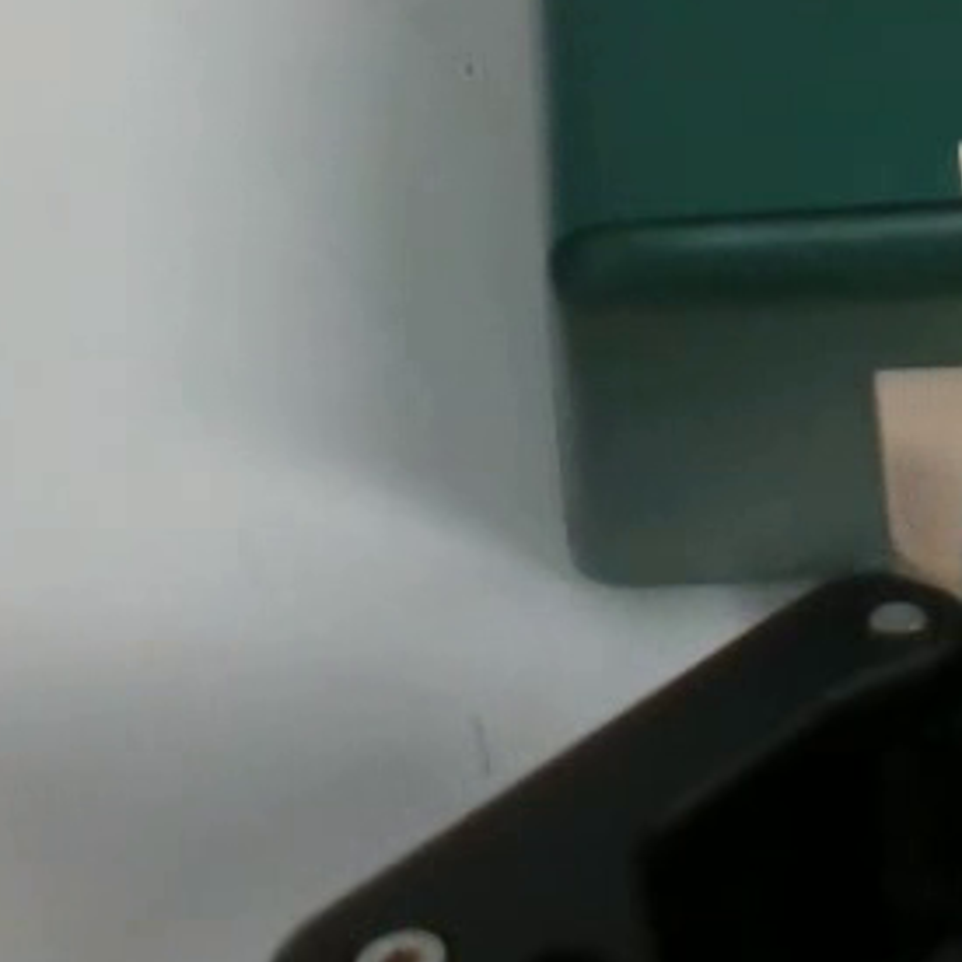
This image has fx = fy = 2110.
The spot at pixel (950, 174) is 15.9 cm above the work surface.
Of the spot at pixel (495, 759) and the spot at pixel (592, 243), the spot at pixel (495, 759) is lower.
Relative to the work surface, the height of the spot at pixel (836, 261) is 15.5 cm.
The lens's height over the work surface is 38.4 cm.
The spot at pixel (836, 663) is 24.7 cm above the work surface.
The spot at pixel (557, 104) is 15.3 cm above the work surface.
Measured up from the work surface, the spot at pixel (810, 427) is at 9.9 cm.
